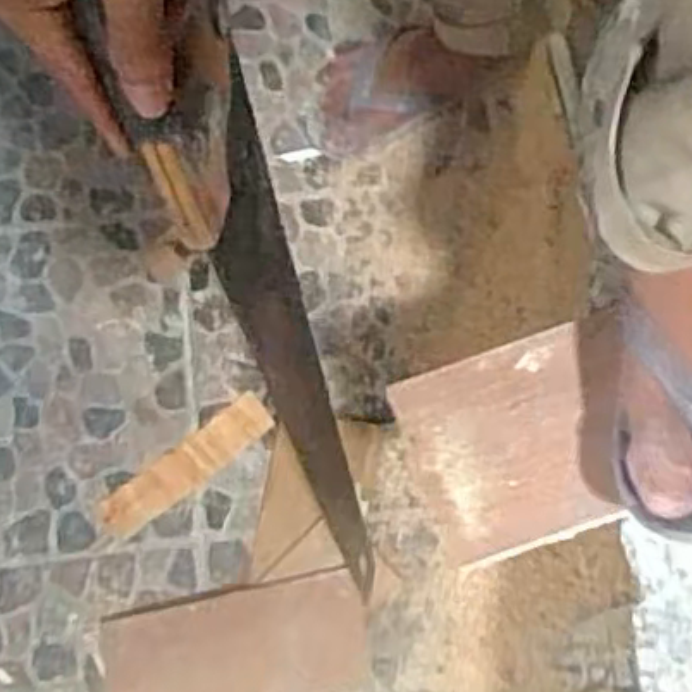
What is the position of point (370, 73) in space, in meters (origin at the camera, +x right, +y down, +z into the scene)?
(0.026, -0.279, 1.092)

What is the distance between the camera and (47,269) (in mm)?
1073

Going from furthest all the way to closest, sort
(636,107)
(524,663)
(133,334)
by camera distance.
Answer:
(133,334)
(524,663)
(636,107)

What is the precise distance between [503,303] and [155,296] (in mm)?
338

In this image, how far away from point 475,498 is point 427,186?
1.889 feet

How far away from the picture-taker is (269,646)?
946 millimetres

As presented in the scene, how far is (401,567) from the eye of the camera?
991mm

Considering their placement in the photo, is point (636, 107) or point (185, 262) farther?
point (185, 262)

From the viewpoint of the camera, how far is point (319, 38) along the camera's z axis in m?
1.12

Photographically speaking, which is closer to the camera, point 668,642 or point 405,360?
point 668,642

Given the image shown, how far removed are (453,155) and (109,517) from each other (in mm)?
480

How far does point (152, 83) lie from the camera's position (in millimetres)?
468

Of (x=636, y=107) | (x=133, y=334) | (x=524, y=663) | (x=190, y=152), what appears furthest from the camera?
(x=133, y=334)

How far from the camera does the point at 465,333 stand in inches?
40.55

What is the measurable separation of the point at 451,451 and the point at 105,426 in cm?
56.1

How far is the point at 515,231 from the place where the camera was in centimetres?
104.5

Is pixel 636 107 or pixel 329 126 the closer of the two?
pixel 636 107

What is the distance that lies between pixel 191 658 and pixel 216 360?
271 millimetres

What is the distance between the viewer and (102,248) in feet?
3.53

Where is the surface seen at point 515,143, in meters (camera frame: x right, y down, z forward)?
(0.170, -0.203, 1.068)

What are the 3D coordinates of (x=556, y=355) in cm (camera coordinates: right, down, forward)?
(11.1, 0.5, 56.2)

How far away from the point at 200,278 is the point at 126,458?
185 millimetres

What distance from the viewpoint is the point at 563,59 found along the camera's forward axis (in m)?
1.07
